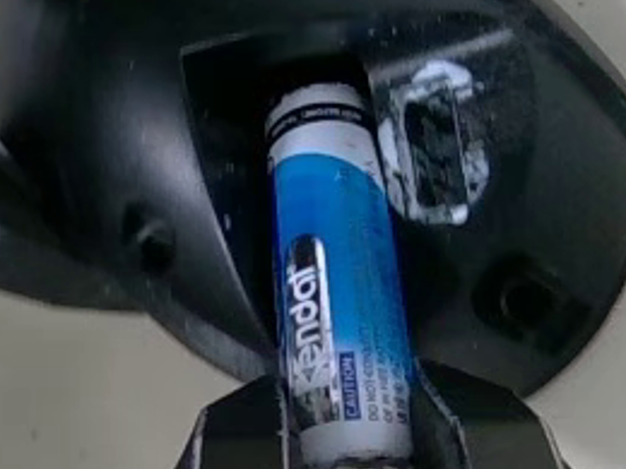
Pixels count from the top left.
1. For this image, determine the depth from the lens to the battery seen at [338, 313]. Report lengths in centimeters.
9.6
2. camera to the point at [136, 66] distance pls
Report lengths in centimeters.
11.1
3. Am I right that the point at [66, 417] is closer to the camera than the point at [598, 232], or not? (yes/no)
No.
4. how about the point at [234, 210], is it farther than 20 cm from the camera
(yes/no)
No.
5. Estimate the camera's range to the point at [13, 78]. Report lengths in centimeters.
12.3
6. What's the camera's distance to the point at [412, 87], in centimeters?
10.7
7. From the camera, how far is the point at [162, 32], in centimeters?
11.1
